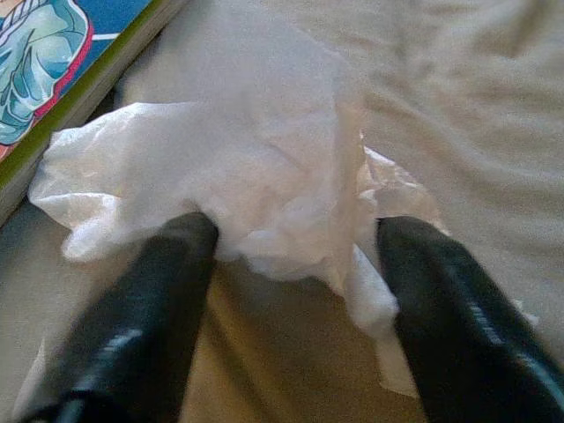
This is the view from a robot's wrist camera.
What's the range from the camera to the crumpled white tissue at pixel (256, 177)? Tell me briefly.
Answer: Approximately 97 mm.
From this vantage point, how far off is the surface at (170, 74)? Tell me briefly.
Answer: Depth: 127 mm.
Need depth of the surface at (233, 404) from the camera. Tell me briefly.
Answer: Roughly 91 mm from the viewpoint.
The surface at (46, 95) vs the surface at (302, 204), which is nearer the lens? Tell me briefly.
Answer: That would be the surface at (302, 204).
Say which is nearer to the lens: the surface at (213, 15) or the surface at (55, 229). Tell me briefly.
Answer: The closer one is the surface at (55, 229).
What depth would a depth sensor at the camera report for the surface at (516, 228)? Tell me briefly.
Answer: That's 115 mm.
